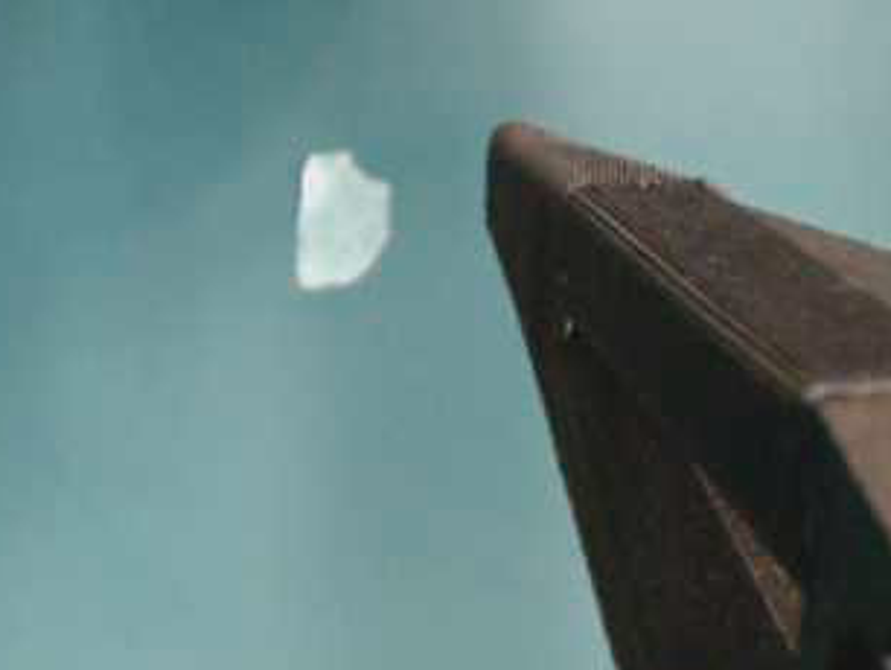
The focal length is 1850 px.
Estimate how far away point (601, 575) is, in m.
0.136
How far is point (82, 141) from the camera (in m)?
0.248
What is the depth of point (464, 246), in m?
0.243
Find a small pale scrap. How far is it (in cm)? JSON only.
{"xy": [342, 222], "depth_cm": 24.4}
